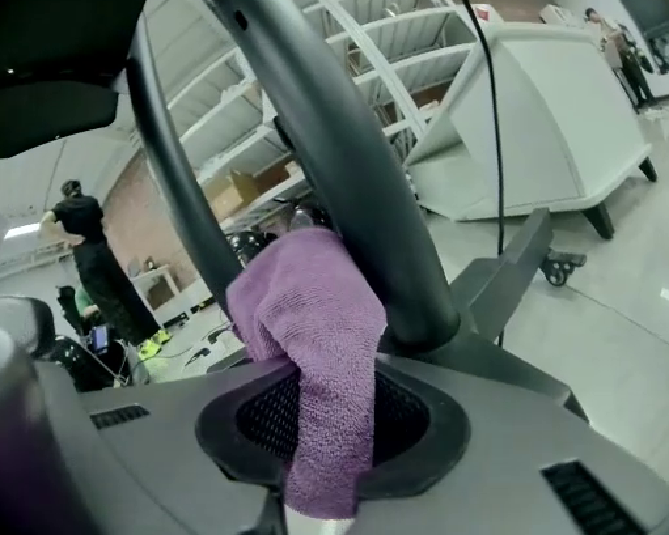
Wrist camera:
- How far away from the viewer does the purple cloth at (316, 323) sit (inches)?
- 3.4 in
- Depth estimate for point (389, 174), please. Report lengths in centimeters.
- 9.0 cm
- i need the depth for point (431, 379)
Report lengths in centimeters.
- 6.9 cm
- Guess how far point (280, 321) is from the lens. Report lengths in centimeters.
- 9.0 cm
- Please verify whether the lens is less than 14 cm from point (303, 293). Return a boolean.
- True
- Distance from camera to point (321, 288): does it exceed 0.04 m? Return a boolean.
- True
